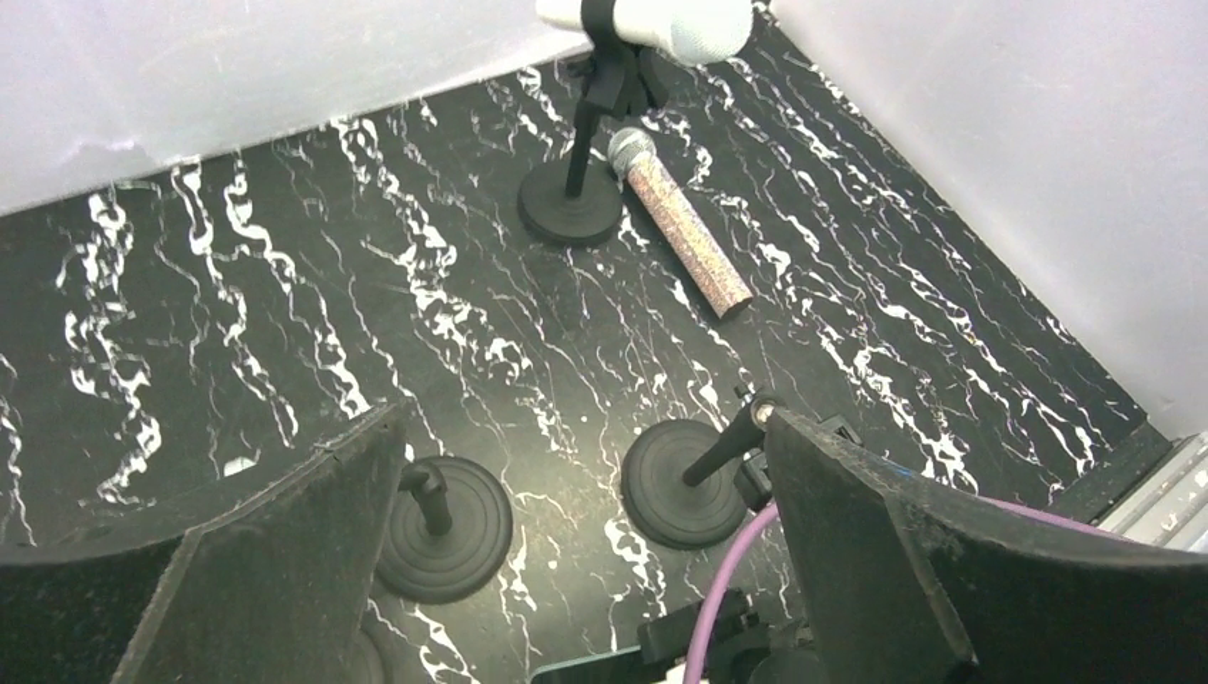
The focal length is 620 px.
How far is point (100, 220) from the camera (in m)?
0.56
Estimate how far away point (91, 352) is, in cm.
50.5
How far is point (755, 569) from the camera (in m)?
0.52
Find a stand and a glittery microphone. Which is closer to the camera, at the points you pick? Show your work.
Stand: pixel (438, 526), depth: about 45.1 cm
Glittery microphone: pixel (640, 167), depth: about 64.2 cm
Compare the depths: 45.1 < 64.2
Closer to the camera: stand
